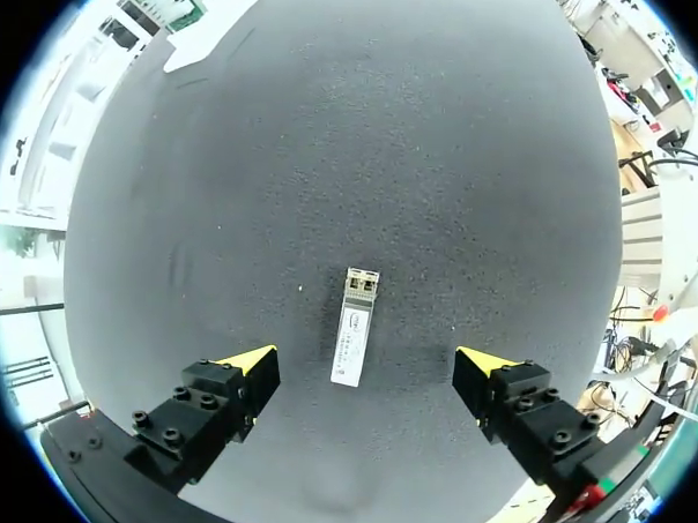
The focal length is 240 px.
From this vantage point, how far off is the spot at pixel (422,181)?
The spot at pixel (422,181) sits about 10.9 centimeters away.
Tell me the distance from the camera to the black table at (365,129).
Maybe 11.4 centimeters.
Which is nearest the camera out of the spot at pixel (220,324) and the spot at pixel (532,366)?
Looks like the spot at pixel (532,366).
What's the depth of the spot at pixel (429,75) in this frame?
The depth is 11.0 centimeters.
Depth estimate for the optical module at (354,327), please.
Roughly 10.4 centimeters from the viewpoint.
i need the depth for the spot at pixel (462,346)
10.3 centimeters from the camera.
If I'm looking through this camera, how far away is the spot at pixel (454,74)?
About 10.7 centimeters from the camera.
